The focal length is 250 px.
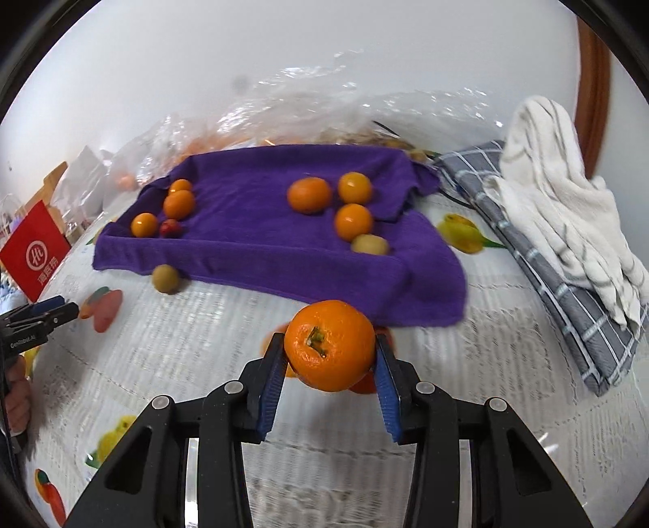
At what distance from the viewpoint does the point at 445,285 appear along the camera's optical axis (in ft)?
0.497

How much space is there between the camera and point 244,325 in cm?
16.4

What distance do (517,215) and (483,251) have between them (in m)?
0.049

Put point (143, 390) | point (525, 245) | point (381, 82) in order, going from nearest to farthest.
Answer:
point (143, 390)
point (525, 245)
point (381, 82)

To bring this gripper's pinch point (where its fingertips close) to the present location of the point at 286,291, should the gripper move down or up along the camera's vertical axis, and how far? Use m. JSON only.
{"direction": "up", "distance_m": 0.026}

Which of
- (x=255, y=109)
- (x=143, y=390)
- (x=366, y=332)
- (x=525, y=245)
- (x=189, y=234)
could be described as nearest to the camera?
(x=366, y=332)

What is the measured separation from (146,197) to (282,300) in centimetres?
25.6

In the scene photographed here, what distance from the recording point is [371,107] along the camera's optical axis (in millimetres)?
262

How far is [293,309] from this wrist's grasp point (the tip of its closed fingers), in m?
0.051

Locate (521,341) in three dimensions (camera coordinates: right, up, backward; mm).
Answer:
(139, -47, -138)

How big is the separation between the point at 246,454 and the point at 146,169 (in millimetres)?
454

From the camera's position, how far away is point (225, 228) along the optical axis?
234mm

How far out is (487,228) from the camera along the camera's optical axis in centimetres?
22.7

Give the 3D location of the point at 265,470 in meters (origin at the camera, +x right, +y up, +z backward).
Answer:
(-0.034, -0.103, -0.101)

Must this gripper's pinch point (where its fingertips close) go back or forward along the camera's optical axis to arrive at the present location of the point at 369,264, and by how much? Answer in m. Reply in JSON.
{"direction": "forward", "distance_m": 0.020}

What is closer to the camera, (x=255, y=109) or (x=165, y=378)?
(x=165, y=378)

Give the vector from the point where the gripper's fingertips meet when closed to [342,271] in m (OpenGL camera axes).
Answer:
(0.007, 0.039, -0.026)

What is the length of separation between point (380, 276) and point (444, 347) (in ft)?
0.208

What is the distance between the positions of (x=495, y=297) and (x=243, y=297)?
7.75 inches

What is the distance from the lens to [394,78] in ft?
0.895

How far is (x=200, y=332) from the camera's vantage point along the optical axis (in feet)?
0.530

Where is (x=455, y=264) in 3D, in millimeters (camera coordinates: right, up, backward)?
(86, 8, -155)

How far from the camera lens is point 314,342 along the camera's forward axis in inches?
3.84

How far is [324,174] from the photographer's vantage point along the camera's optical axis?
0.964 ft

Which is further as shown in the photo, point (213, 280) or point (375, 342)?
point (213, 280)

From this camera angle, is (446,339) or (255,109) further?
(255,109)

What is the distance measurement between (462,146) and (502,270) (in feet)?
0.736
